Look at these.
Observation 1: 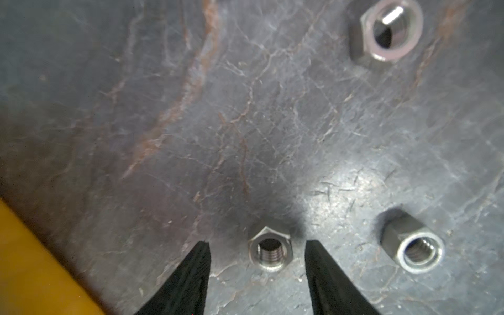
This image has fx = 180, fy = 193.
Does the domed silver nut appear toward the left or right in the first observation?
right
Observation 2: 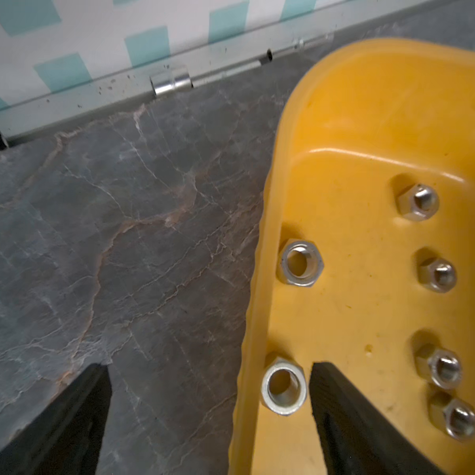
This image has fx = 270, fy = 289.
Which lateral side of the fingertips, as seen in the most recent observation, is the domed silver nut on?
right
